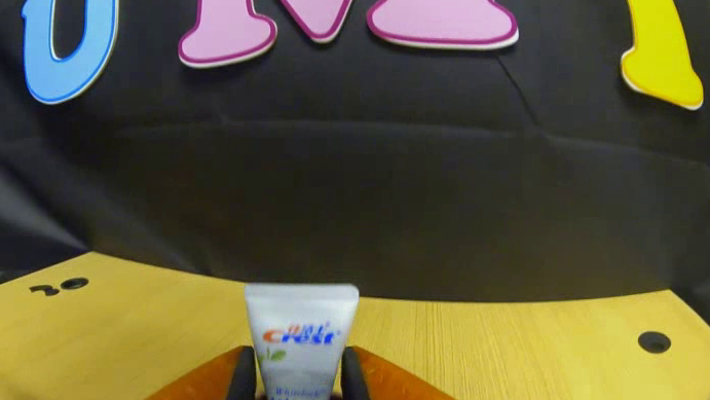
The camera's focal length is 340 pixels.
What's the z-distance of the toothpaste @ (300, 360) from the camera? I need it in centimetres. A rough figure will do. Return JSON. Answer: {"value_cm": 12}
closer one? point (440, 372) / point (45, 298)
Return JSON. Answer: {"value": "point (440, 372)"}
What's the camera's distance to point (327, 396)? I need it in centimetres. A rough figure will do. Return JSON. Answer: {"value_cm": 12}
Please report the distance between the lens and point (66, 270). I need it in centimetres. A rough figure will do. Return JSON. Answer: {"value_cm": 46}
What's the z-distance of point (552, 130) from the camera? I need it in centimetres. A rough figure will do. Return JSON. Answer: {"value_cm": 30}
